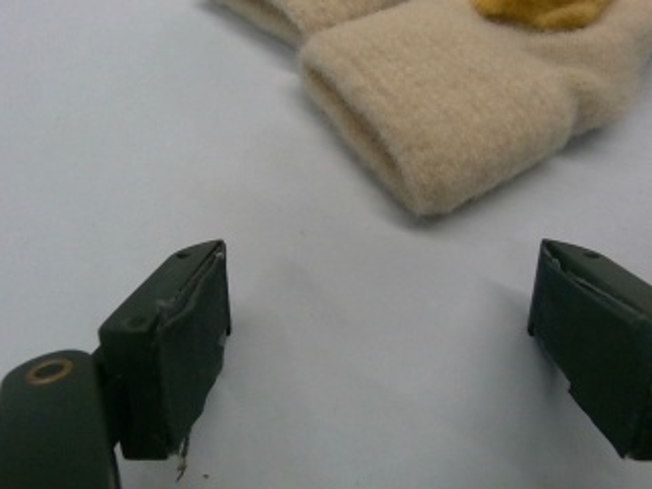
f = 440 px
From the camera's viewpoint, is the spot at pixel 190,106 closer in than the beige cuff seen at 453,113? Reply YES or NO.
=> NO
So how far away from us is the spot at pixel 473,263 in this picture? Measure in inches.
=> 4.5in
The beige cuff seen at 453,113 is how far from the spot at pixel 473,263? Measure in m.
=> 0.039m
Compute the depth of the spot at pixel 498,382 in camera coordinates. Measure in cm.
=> 9.8cm
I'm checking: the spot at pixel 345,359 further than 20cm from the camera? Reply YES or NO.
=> NO
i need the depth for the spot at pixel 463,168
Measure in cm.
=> 11.0cm
